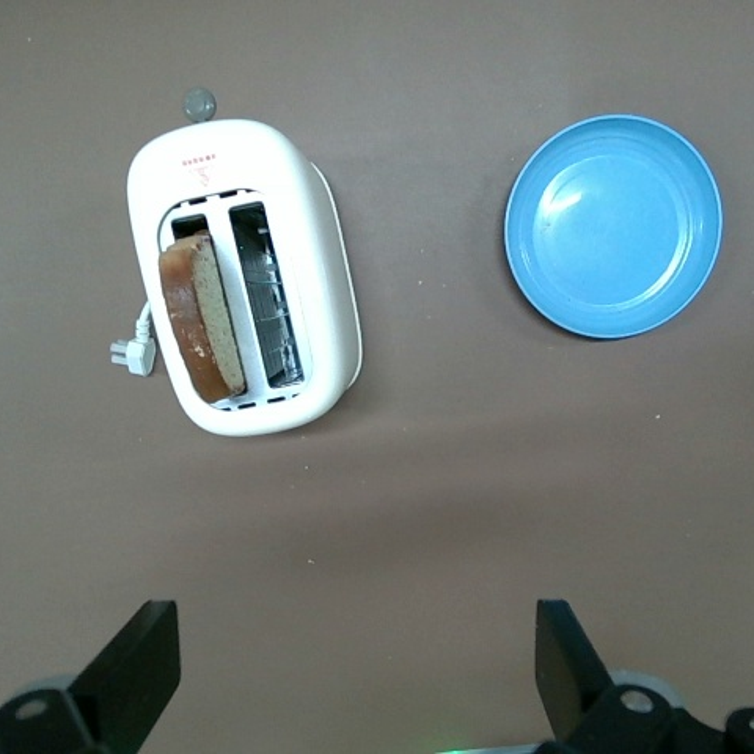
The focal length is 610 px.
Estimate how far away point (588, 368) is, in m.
0.595
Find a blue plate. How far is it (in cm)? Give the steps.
Location: (614, 204)
Opposite edges: (534, 305), (692, 147)
Apparent span = sqrt((692 - 534)^2 + (305 - 147)^2) = 223 px
Physical span ≈ 19.6 cm
Depth = focal length * physical span / apparent span = 610 * 19.6 / 223 = 53.6 cm
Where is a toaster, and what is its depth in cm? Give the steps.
Location: (230, 179)
Opposite edges: (213, 121), (279, 430)
Apparent span = sqrt((279 - 213)^2 + (430 - 121)^2) = 316 px
Physical span ≈ 21.8 cm
Depth = focal length * physical span / apparent span = 610 * 21.8 / 316 = 42.1 cm
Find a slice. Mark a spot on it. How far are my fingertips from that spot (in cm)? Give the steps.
Where the fingertips would meet: pixel (359, 613), depth ≈ 16.4 cm
Slice: pixel (189, 266), depth ≈ 36.2 cm
Forward = object depth - fingertip depth = 36.2 - 16.4 = 19.8 cm
Right of the fingertips ≈ -11.4 cm
Down from the fingertips ≈ -13.2 cm
Distance = sqrt(forward^2 + right^2 + down^2) = sqrt(19.8^2 + (-11.4)^2 + (-13.2)^2) = 26.4 cm
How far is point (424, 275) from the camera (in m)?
0.582
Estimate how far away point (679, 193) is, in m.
0.558
